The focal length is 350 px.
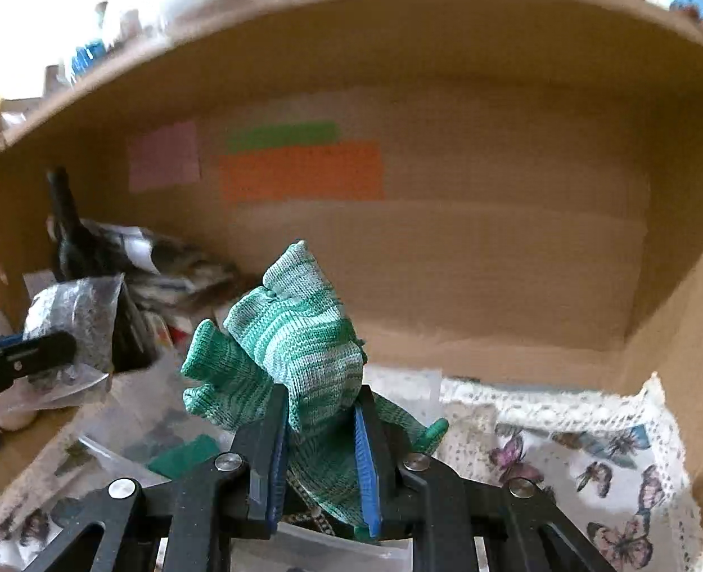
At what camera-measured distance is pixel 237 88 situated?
0.293 metres

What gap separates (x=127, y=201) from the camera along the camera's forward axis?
45.5cm

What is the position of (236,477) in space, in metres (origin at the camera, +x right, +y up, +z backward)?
(-0.025, -0.043, -0.067)

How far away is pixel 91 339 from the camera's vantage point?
0.153 m

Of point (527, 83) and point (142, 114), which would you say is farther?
point (142, 114)

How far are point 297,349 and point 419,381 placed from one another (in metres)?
0.287

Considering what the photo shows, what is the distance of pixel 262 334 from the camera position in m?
0.117

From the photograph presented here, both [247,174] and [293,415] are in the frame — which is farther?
[247,174]

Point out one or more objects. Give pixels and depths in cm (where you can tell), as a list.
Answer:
- lace-edged butterfly cloth [608,479]
- green-and-white knit glove [293,344]: 10.7 cm
- bin [344,550]

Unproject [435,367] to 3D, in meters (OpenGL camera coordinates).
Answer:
(0.106, -0.101, -0.420)

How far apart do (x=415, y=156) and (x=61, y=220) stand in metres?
0.389

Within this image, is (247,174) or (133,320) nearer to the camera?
(133,320)

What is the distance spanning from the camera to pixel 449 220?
1.171 feet

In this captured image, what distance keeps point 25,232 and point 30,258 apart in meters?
0.039

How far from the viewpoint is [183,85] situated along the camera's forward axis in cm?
24.5

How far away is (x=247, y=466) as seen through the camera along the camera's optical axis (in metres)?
0.070

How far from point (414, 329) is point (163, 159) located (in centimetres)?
40.8

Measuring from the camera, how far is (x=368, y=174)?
0.362 metres
